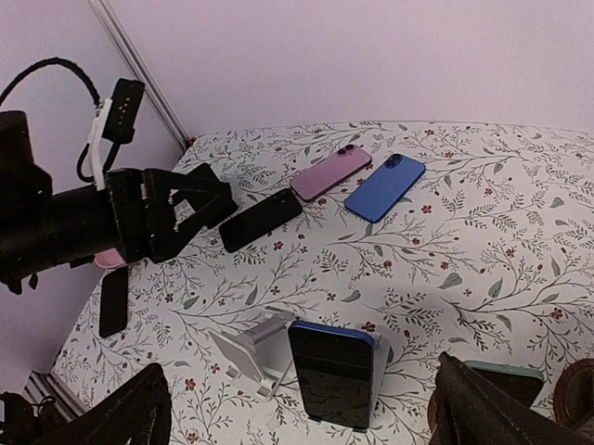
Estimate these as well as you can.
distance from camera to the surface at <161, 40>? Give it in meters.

0.615

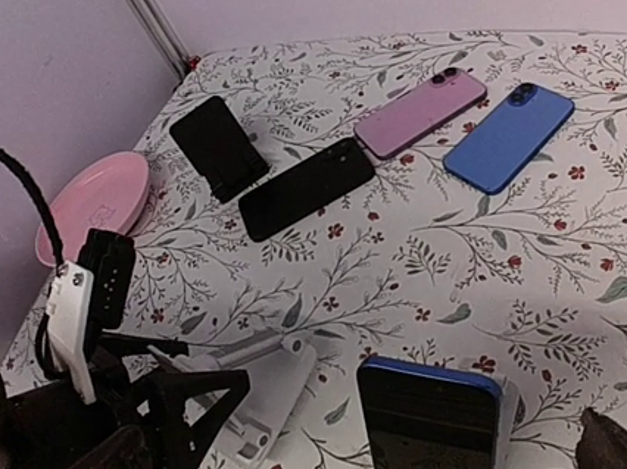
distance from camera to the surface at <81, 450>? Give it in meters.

0.239

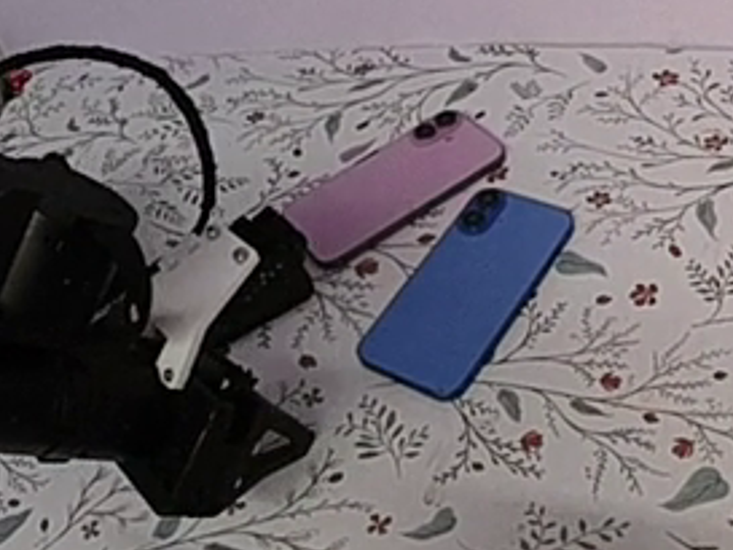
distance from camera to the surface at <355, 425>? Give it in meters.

0.495

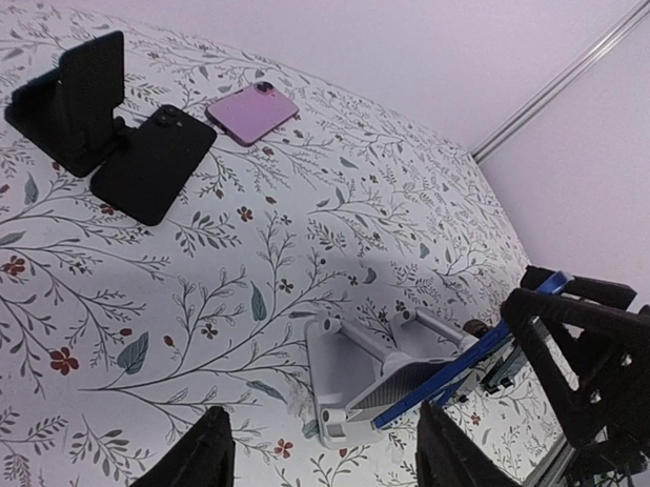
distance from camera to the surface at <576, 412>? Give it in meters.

0.118

